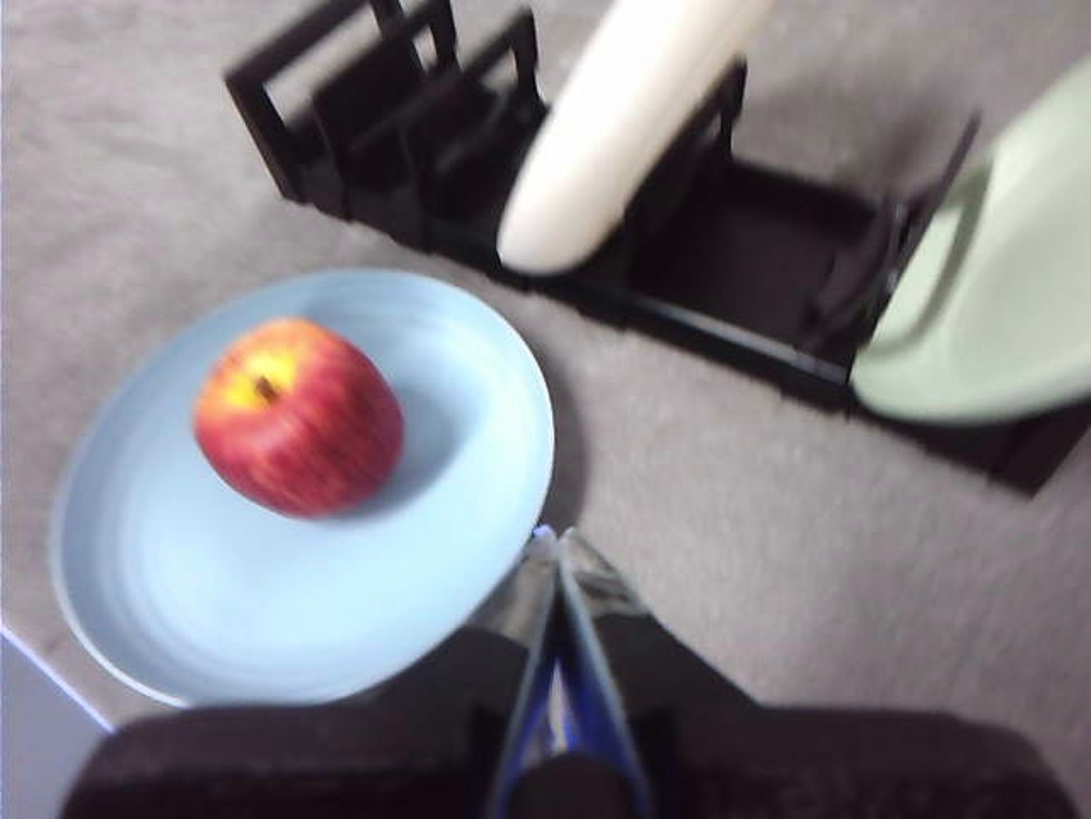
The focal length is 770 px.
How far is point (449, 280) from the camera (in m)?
0.386
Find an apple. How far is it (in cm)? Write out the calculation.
Location: (297, 417)
Opposite edges: (220, 358), (378, 485)
Apparent size = sqrt((378 - 220)^2 + (485 - 358)^2) = 203 px
Actual size ≈ 7.6 cm
Distance = focal length * actual size / apparent size = 770 * 7.6 / 203 = 28.8 cm
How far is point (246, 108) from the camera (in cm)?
38.1
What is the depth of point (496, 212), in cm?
40.3
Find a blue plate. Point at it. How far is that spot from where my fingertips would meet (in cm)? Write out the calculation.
Where the fingertips would meet: at (558, 555), depth ≈ 13.4 cm
Blue plate: at (210, 598), depth ≈ 29.9 cm
Ahead = object depth - fingertip depth = 29.9 - 13.4 = 16.5 cm
Right of the fingertips ≈ -13.5 cm
Down from the fingertips ≈ 4.8 cm
Distance = sqrt(ahead^2 + right^2 + down^2) = sqrt(16.5^2 + (-13.5)^2 + 4.8^2) = 21.9 cm
